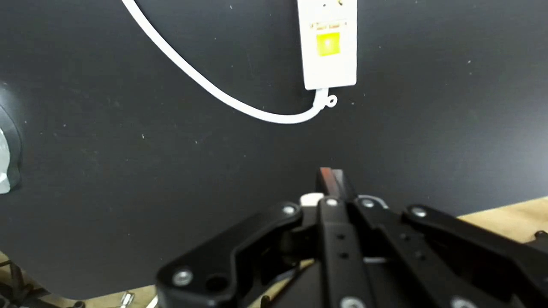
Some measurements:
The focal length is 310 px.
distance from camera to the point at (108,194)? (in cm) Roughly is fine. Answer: 44
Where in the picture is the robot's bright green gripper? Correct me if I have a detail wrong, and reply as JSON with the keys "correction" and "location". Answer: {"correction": "The gripper is black, not bright green.", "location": "bottom of the picture, from the centre to the right"}
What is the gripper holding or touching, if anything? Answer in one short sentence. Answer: The gripper doesn't appear to be holding anything.
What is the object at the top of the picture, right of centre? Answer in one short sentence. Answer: It looks like the end of a white power strip with a yellow switch.
